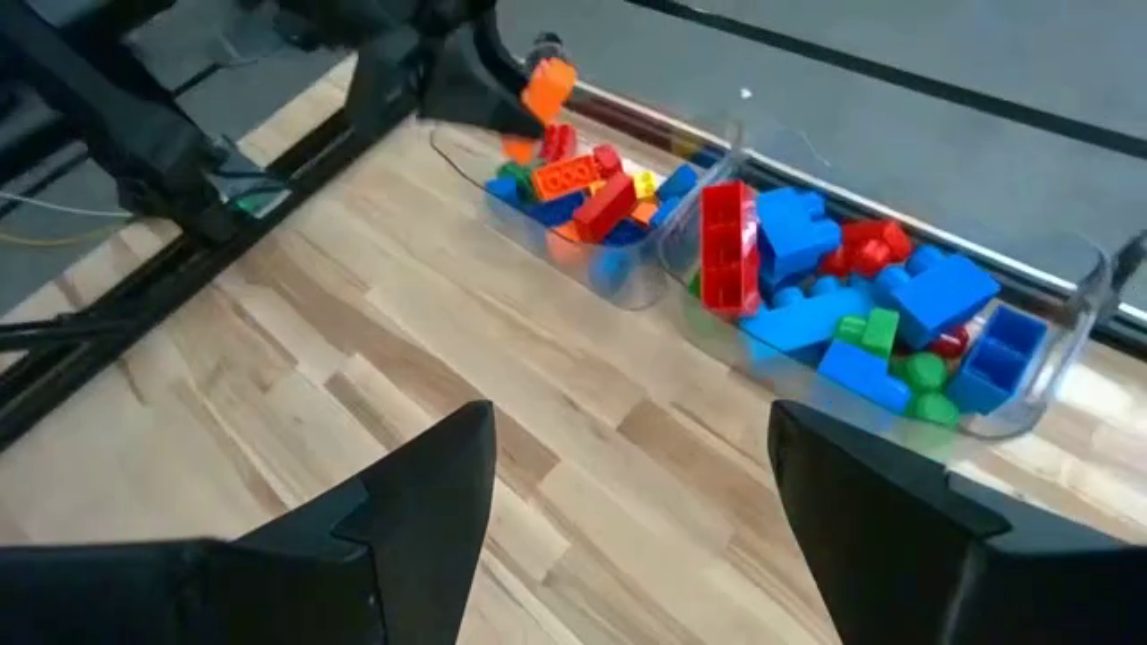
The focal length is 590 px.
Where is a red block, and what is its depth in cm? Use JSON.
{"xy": [606, 208], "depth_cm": 52.5}
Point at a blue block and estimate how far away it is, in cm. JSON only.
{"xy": [853, 368], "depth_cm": 39.1}
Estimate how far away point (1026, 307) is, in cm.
45.8
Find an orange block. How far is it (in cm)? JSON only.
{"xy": [563, 178], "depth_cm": 58.0}
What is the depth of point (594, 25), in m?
2.286
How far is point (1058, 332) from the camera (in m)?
0.436
